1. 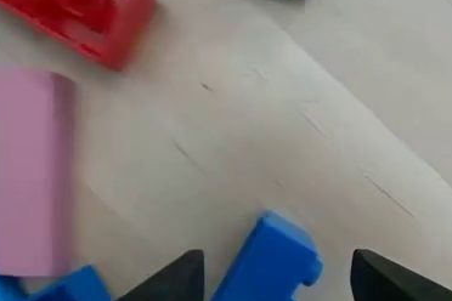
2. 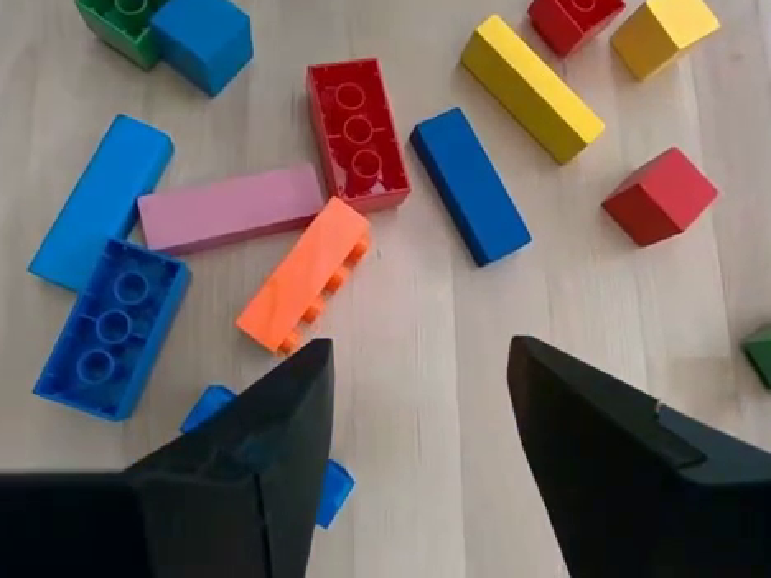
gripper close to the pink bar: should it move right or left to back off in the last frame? right
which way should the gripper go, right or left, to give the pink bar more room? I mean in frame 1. right
